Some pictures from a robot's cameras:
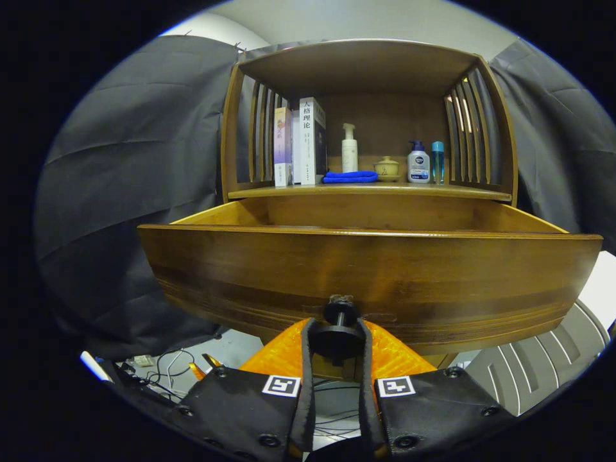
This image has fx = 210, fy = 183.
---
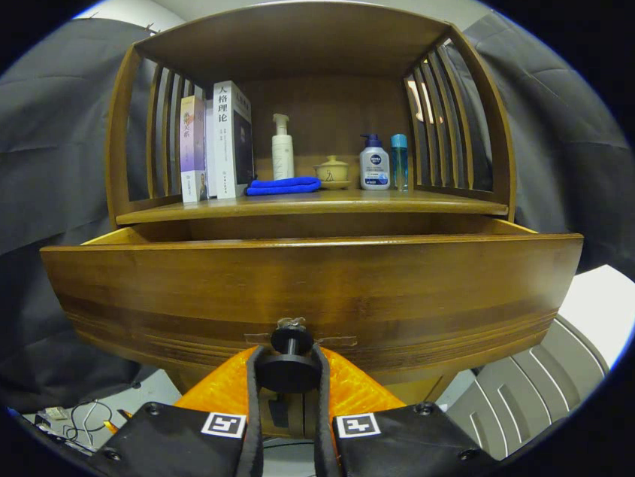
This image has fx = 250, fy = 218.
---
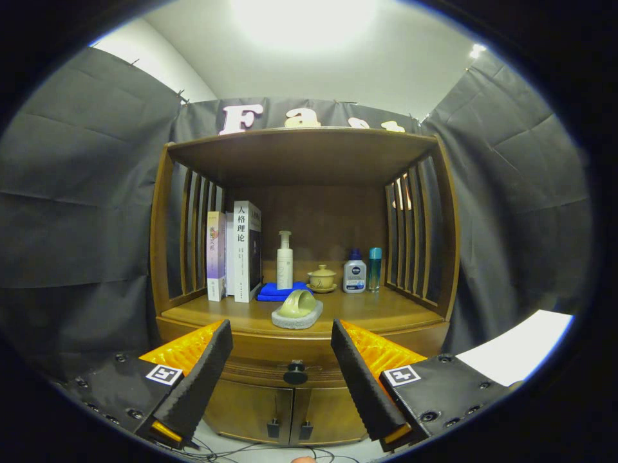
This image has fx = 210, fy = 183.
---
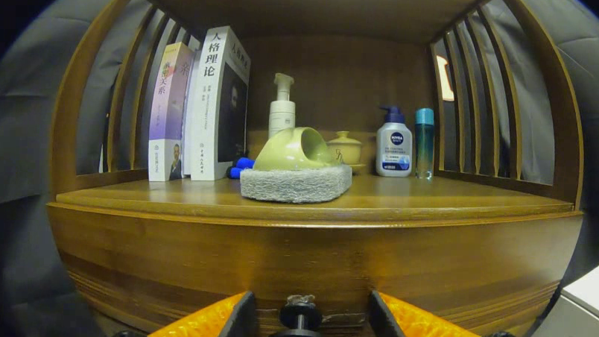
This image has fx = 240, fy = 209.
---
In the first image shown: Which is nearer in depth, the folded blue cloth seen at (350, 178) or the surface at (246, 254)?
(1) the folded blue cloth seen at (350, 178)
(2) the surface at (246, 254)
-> (2) the surface at (246, 254)
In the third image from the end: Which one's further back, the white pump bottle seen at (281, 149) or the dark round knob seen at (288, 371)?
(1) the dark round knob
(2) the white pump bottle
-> (2) the white pump bottle
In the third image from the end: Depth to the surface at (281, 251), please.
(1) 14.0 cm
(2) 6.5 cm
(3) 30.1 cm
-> (1) 14.0 cm
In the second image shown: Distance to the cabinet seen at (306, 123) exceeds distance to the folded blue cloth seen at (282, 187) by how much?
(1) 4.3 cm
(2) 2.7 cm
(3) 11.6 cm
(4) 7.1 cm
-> (3) 11.6 cm
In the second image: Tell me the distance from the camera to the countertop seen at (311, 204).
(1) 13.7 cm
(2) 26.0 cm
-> (2) 26.0 cm
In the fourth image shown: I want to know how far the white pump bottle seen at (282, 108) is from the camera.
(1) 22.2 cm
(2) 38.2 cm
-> (2) 38.2 cm
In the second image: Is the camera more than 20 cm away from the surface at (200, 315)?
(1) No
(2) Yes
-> (1) No
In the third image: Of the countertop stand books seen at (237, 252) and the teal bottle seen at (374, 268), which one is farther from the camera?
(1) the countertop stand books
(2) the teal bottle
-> (2) the teal bottle
